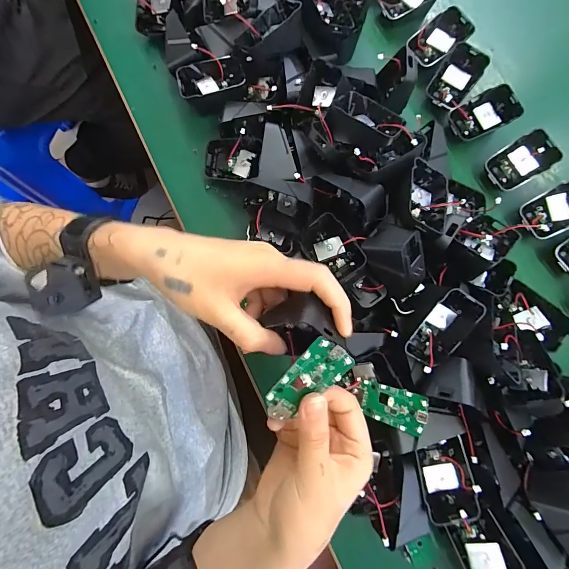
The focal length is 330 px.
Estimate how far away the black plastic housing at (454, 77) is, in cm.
38.2
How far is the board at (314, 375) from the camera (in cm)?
21.5
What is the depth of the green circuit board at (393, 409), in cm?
29.0
